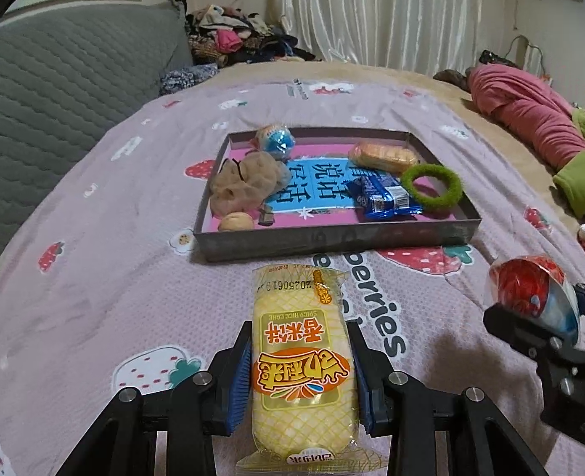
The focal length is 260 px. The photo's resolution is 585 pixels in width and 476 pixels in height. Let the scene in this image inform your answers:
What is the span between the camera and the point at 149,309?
19.8cm

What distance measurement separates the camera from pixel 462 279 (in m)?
0.210

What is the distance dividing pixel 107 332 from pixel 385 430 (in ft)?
0.746

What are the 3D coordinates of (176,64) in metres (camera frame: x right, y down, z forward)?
(-0.621, -0.938, 1.064)

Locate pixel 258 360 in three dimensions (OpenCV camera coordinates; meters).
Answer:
(-0.013, 0.046, 0.090)

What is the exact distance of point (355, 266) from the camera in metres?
0.236

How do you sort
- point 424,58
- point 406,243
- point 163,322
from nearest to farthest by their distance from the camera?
point 163,322
point 406,243
point 424,58

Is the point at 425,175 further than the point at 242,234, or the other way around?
the point at 425,175

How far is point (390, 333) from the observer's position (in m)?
0.178

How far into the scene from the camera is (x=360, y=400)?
0.074m

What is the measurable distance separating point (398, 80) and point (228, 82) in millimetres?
737

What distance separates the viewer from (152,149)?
1.398 feet

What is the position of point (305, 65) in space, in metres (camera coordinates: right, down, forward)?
(0.056, -0.933, 1.176)

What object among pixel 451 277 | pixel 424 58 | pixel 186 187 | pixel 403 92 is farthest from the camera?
pixel 424 58

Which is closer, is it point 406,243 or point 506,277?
point 506,277

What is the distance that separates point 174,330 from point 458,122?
2.411ft

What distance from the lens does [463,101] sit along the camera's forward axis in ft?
2.635

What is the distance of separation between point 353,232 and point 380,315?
8.1 centimetres

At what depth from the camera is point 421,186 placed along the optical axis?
319 mm

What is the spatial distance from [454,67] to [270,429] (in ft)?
10.933

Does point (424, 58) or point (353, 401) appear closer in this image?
point (353, 401)

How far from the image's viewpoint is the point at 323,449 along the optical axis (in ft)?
0.208

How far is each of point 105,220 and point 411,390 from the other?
37.3cm
